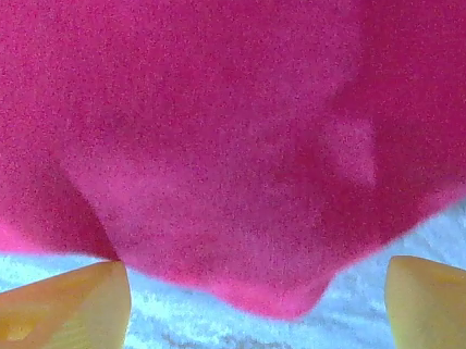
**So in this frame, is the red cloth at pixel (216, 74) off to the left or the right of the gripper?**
left

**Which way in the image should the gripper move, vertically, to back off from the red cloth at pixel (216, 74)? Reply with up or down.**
down

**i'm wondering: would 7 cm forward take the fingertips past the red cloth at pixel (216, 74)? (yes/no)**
Yes.

